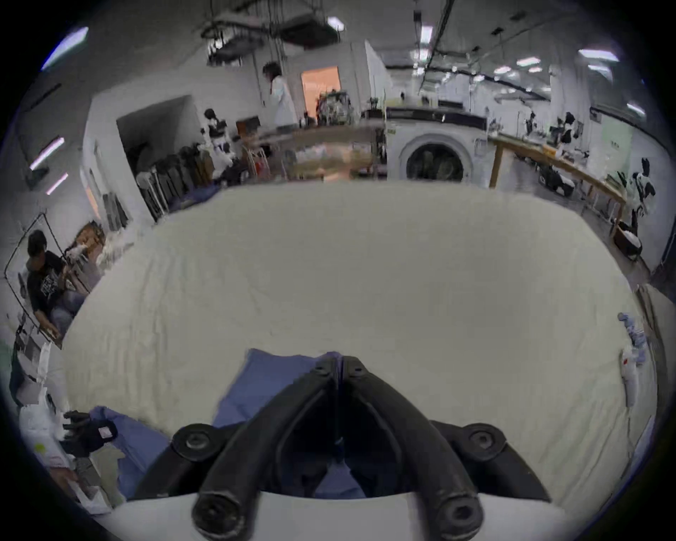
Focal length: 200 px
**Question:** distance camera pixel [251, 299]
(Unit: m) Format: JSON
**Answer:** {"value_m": 0.34}

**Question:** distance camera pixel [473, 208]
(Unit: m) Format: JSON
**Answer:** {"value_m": 0.51}

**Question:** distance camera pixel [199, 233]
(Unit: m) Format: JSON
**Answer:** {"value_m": 0.60}

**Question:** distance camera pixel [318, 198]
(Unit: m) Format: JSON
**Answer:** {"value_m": 0.66}

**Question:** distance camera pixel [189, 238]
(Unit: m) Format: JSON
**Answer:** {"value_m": 0.59}

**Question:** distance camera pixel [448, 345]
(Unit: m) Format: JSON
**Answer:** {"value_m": 0.24}

